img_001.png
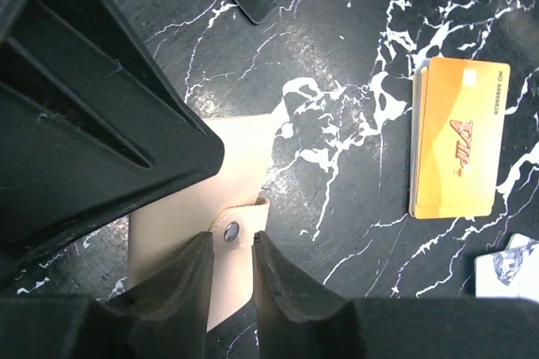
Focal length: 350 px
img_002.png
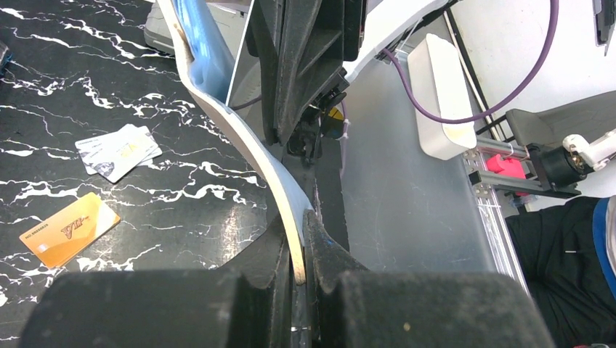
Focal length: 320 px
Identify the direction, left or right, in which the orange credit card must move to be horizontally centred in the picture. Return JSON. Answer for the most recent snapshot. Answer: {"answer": "right"}
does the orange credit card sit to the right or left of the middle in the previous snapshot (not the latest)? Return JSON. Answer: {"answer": "right"}
